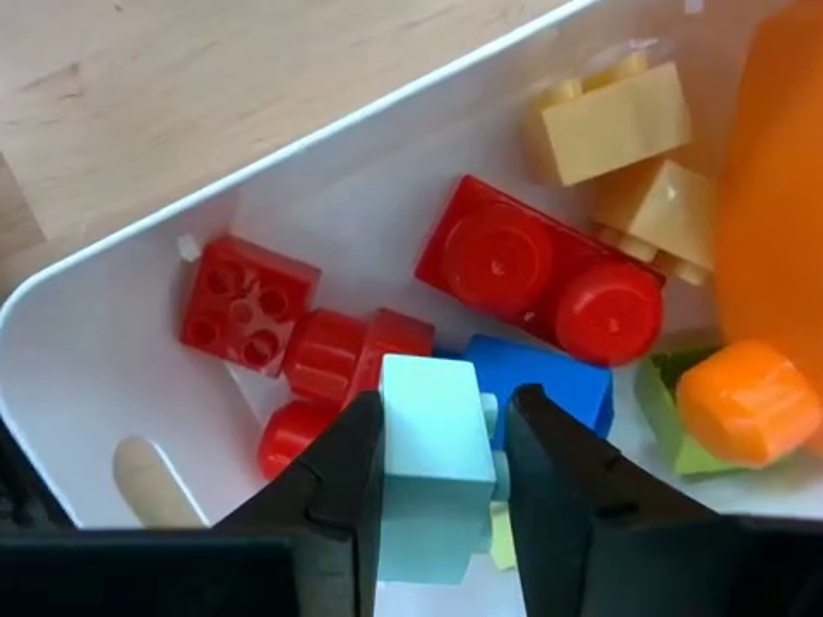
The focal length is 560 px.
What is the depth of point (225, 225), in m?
0.169
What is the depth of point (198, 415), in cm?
16.2
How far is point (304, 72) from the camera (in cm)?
16.4
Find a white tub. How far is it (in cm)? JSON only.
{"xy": [336, 203], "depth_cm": 16.8}
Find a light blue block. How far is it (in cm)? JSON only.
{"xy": [439, 468], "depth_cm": 8.9}
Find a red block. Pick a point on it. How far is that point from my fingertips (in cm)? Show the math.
Where the fingertips would meet: pixel (433, 410), depth ≈ 11.0 cm
Red block: pixel (508, 259), depth ≈ 13.6 cm
Ahead = object depth − fingertip depth = 13.6 − 11.0 = 2.6 cm
Right of the fingertips ≈ 2.1 cm
Down from the fingertips ≈ -3.2 cm
Total distance = √(ahead² + right² + down²) = √(2.6² + 2.1² + (-3.2)²) = 4.6 cm
